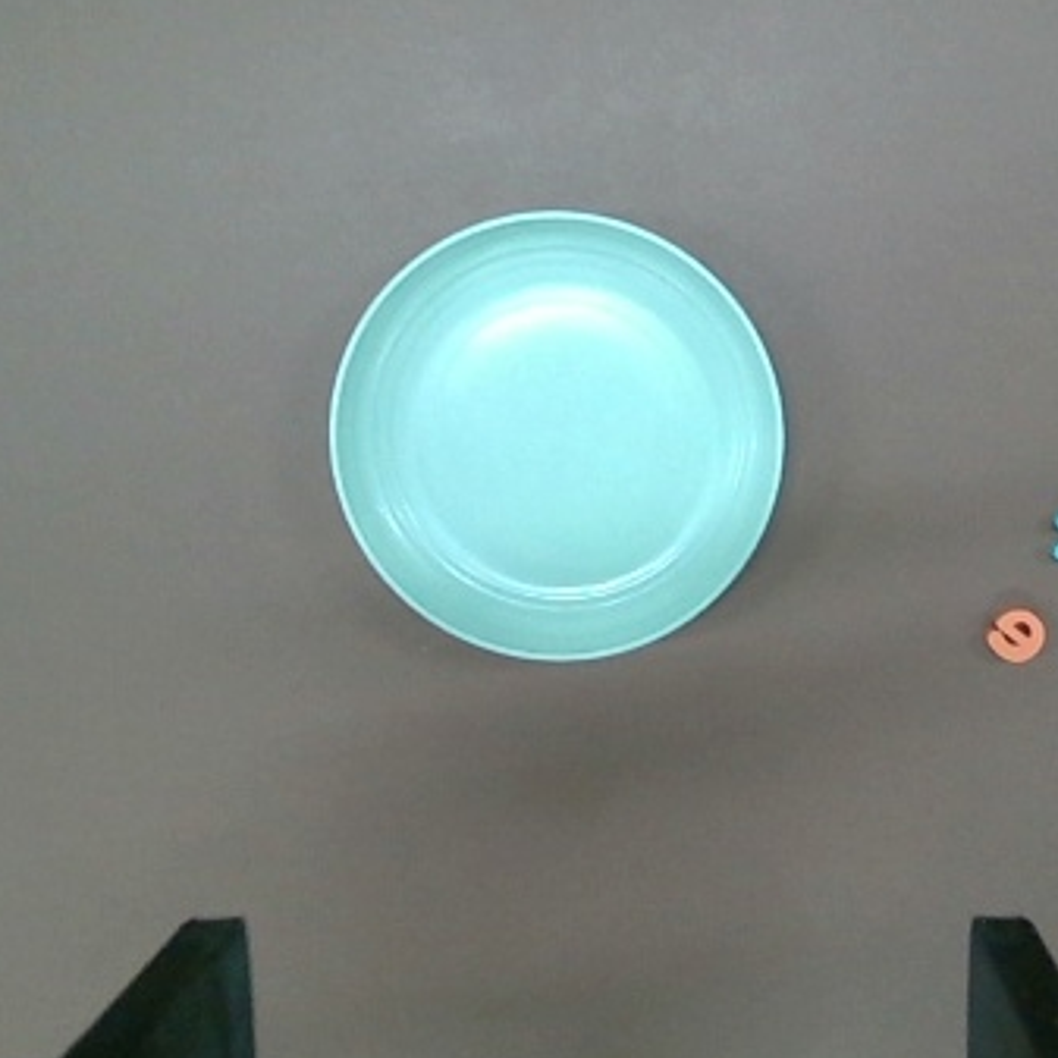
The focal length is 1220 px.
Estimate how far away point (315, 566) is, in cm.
56.0
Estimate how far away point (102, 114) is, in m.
0.525
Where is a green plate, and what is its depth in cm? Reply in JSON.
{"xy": [557, 431], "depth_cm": 54.8}
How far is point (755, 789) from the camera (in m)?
0.586
